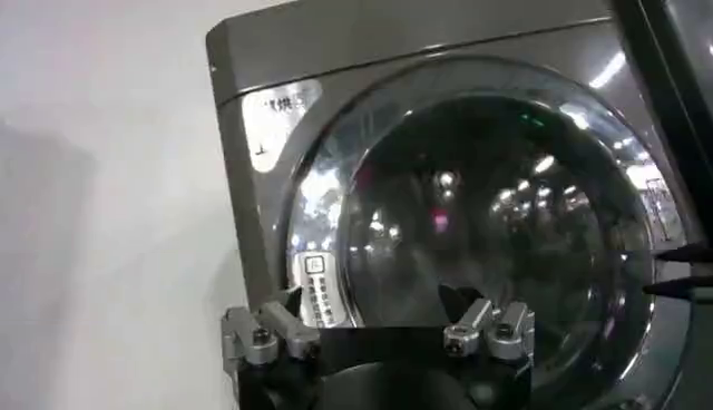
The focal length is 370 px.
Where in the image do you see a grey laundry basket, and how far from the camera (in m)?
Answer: I can't see the grey laundry basket here.
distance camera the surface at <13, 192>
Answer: Depth: 1.25 meters.
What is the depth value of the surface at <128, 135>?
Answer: Estimated at 1.29 meters.
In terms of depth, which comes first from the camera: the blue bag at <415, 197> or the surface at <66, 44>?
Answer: I don't see any blue bag in this image.
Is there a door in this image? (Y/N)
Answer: Y
